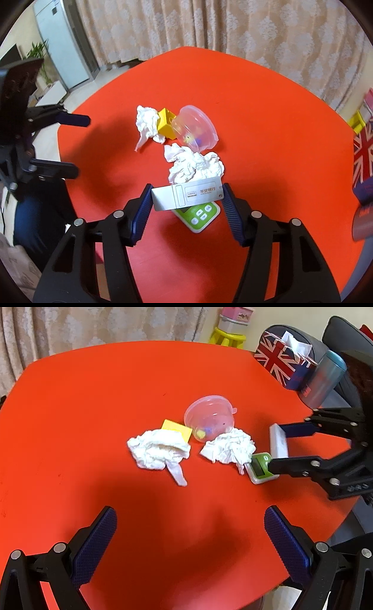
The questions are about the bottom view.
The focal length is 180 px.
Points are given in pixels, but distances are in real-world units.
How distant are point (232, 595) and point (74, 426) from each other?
10.30 inches

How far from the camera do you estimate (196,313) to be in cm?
98.5

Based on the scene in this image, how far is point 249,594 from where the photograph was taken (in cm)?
13.3

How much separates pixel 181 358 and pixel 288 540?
387 mm

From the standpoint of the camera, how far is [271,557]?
0.159 meters

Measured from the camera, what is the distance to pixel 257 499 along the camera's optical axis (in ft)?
0.645

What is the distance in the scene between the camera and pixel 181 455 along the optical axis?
0.203 metres

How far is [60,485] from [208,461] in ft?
0.555

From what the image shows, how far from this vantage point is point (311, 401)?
0.356 m

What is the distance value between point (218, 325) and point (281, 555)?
1.622 m

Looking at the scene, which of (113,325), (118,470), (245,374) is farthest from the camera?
(113,325)

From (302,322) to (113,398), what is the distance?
5.013 feet

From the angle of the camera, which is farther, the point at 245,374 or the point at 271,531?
the point at 245,374

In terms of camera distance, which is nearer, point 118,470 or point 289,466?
point 289,466

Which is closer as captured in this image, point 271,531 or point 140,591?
point 271,531

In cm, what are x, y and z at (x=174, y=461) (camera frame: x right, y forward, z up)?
(-1.2, 18.2, -0.3)

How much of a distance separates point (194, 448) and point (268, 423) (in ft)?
0.499

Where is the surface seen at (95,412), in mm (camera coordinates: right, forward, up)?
(-124, 223, 63)

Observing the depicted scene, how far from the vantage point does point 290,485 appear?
0.720ft

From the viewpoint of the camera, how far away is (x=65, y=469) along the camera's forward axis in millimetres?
169

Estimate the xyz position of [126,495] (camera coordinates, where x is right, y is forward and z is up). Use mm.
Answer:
(-59, 171, -36)

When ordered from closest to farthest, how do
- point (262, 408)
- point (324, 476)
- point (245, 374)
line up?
point (324, 476), point (262, 408), point (245, 374)

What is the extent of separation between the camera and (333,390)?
71.0cm
